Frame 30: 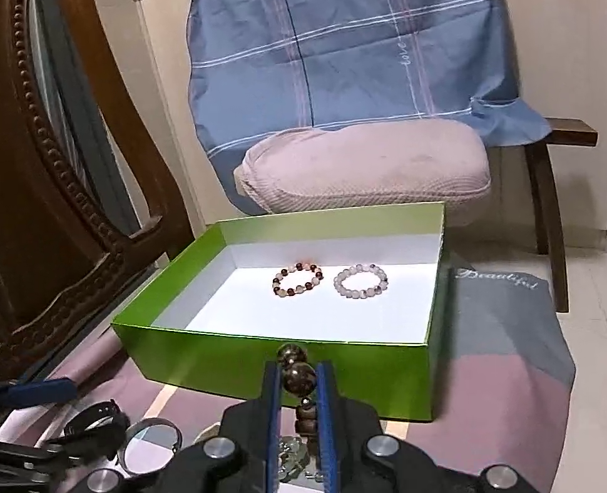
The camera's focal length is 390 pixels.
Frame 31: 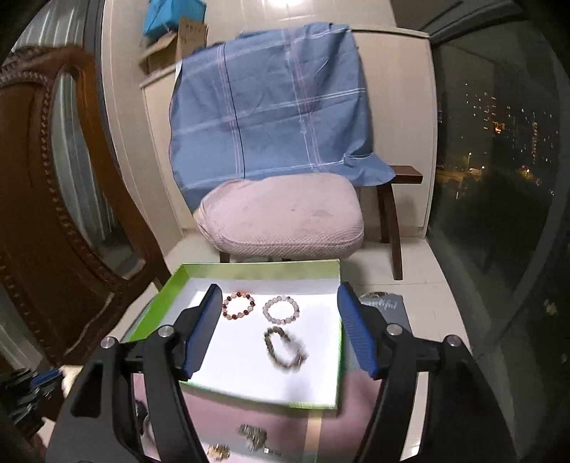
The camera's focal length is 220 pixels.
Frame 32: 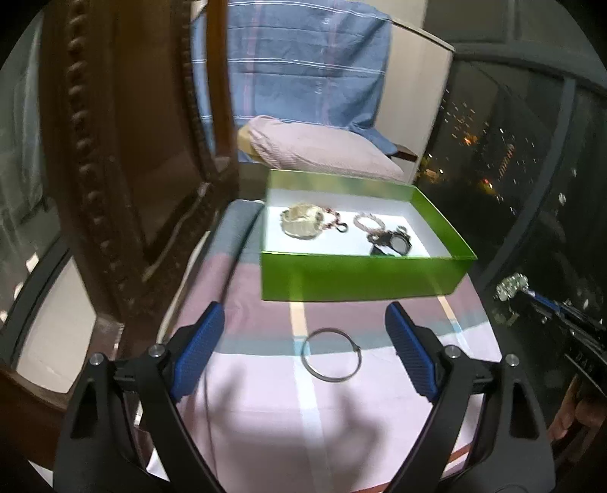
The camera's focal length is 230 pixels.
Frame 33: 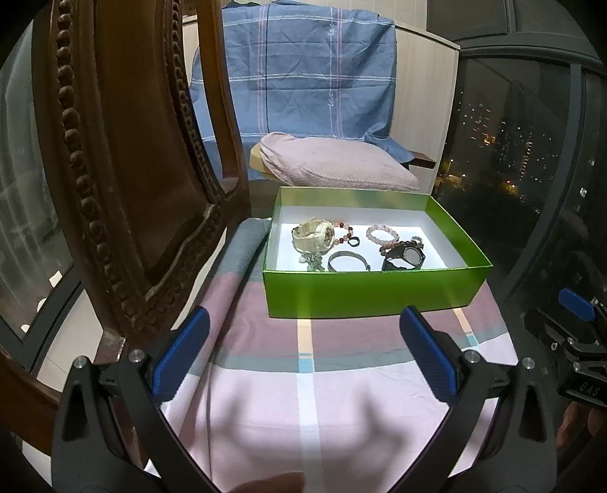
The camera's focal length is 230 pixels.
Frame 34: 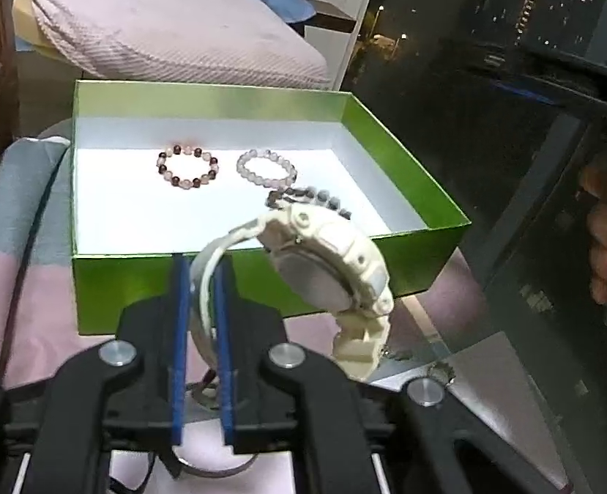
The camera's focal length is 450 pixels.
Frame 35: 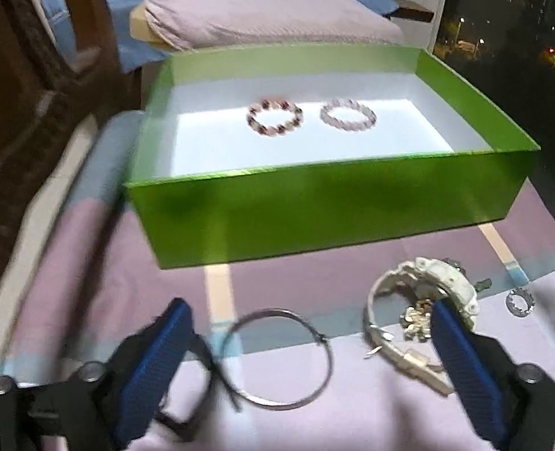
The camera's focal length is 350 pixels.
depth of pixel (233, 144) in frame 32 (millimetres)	321
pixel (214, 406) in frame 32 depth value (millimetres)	150
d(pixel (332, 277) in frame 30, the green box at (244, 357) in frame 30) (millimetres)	183
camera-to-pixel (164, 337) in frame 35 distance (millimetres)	95
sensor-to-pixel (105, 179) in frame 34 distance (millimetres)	349
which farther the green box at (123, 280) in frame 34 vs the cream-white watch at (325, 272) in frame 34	green box
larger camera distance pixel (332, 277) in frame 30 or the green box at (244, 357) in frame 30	pixel (332, 277) in frame 30
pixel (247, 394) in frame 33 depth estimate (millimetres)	175
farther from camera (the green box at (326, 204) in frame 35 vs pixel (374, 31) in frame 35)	pixel (374, 31) in frame 35
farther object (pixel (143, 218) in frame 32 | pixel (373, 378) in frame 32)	pixel (373, 378) in frame 32
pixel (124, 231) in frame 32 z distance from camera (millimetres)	110
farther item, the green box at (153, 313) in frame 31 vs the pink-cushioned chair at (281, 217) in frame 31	pink-cushioned chair
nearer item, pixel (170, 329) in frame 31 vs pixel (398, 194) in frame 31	pixel (170, 329) in frame 31
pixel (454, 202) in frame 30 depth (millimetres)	427
